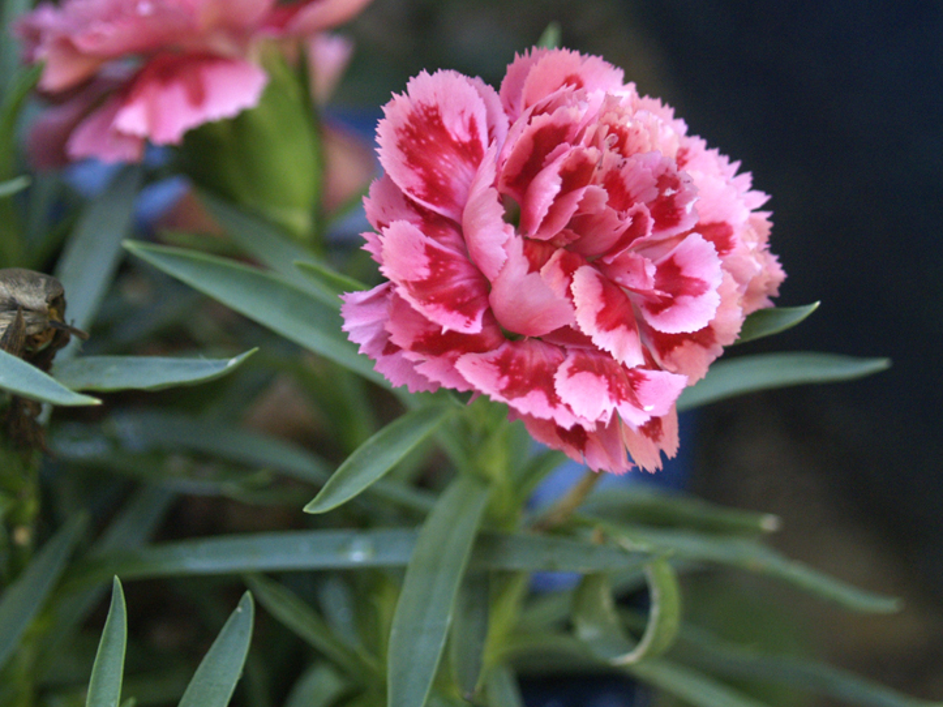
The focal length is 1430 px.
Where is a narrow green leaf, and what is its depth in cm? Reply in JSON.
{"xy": [344, 556], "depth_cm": 17.2}
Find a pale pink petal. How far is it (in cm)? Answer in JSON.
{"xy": [188, 95], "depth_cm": 17.8}
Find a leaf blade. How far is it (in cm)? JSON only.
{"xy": [264, 303], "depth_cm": 17.0}
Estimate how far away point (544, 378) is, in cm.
14.0
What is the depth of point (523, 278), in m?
0.14
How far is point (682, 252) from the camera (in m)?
0.14
